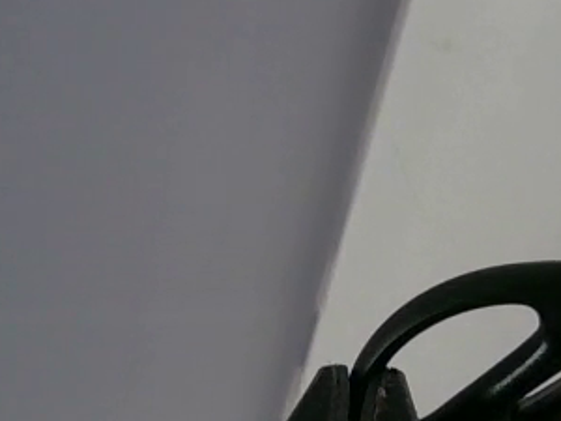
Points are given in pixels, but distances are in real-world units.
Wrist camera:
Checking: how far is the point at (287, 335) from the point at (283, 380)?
6.1 cm
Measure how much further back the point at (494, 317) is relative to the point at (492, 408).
33.3 cm
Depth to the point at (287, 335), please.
75.1 cm
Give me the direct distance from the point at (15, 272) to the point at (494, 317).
38.5 cm
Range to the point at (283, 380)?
78.0 cm
